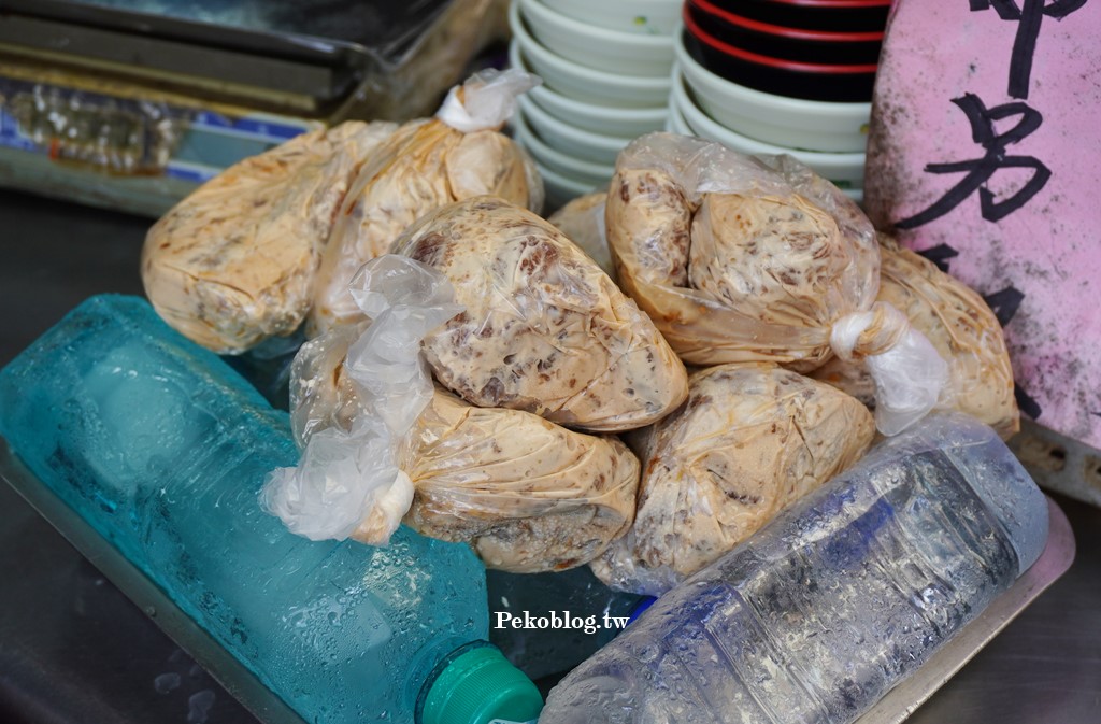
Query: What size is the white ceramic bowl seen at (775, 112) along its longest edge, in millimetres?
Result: 90mm
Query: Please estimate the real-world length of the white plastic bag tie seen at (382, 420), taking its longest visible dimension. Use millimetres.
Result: 112mm
